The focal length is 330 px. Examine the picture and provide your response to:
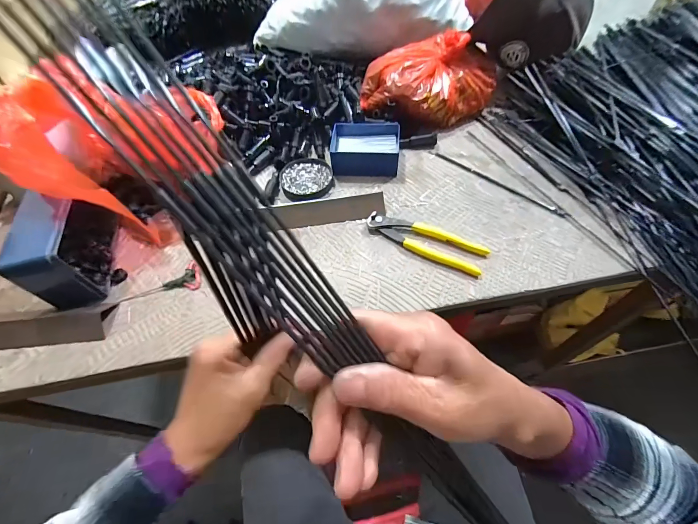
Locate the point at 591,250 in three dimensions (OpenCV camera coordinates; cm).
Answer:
(32.8, -1.6, 43.9)

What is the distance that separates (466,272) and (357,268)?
143mm

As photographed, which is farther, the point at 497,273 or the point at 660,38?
the point at 660,38

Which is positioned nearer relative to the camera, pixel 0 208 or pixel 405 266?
pixel 405 266

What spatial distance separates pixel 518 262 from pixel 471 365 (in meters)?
0.324

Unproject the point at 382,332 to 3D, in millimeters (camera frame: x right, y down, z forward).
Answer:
(17, 35, 160)

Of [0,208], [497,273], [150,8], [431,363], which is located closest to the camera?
[431,363]

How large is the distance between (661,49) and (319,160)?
57.0 centimetres

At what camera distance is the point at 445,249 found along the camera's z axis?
446 mm

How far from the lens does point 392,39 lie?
2.255 feet

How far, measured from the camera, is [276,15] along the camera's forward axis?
731mm

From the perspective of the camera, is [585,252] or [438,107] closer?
[585,252]

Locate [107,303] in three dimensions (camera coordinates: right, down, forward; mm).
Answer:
(-314, 54, 424)

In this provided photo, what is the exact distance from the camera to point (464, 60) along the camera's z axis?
59.2cm

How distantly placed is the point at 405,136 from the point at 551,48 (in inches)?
12.96

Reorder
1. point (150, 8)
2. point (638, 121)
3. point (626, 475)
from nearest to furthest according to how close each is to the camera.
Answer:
point (626, 475), point (638, 121), point (150, 8)

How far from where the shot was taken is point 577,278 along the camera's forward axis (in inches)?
16.37

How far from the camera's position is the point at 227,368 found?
0.775 feet

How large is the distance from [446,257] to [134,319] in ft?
1.351

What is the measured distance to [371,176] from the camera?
54.4 cm

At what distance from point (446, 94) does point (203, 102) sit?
39.8cm

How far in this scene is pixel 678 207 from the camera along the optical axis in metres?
0.430

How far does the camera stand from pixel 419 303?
0.402 meters
